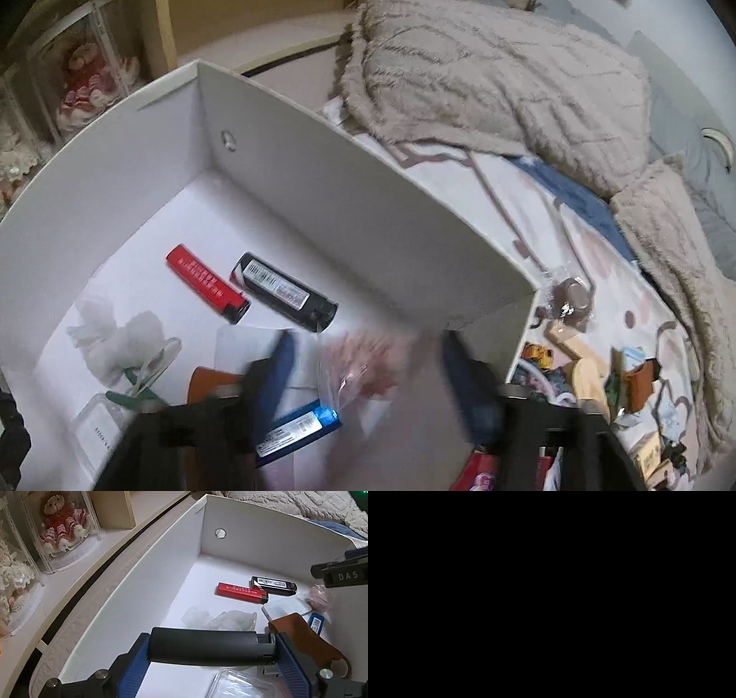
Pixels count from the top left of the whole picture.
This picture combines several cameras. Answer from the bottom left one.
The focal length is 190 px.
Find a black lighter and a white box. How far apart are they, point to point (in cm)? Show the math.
Black lighter: pixel (210, 647), depth ≈ 10.4 cm
White box: pixel (210, 516), depth ≈ 30.0 cm
Gap across the image ≈ 15.0 cm
Depth gap = 30.0 − 10.4 = 19.6 cm
Straight-line distance = √(gap across the image² + depth gap²) = √(15.0² + 19.6²) = 24.7 cm
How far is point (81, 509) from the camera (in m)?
0.323
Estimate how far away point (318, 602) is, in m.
0.273
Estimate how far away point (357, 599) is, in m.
0.210
